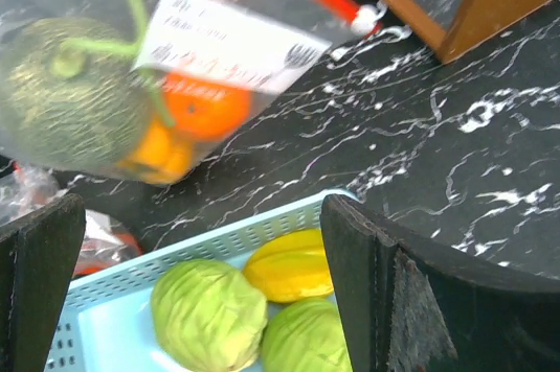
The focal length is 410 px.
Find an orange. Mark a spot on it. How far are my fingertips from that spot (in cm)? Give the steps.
Where the fingertips would meet: at (203, 200), depth ≈ 14.9 cm
Orange: at (207, 111), depth ≈ 29.0 cm
Forward = object depth - fingertip depth = 29.0 - 14.9 = 14.1 cm
Right of the fingertips ≈ -0.5 cm
Down from the fingertips ≈ -4.7 cm
Distance = √(forward² + right² + down²) = √(14.1² + (-0.5)² + (-4.7)²) = 14.9 cm
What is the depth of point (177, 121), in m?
0.298
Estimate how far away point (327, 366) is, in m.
0.268
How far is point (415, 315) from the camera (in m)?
0.082
